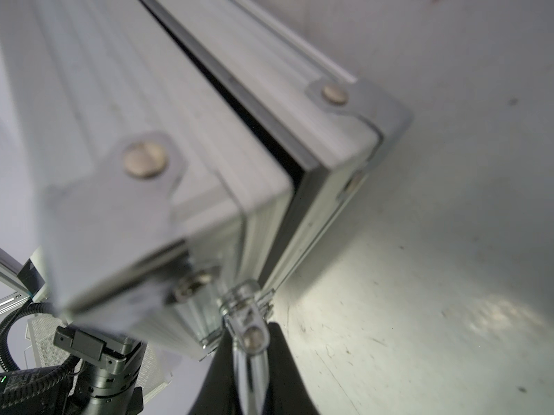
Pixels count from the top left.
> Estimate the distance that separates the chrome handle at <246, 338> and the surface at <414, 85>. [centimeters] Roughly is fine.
8 cm.
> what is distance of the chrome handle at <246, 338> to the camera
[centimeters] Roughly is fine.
7 cm.
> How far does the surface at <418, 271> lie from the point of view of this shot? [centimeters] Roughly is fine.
9 cm.
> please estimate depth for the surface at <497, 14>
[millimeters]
50 mm.
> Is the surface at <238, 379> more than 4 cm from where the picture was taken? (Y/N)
Y.
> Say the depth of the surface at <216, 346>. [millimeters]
109 mm.
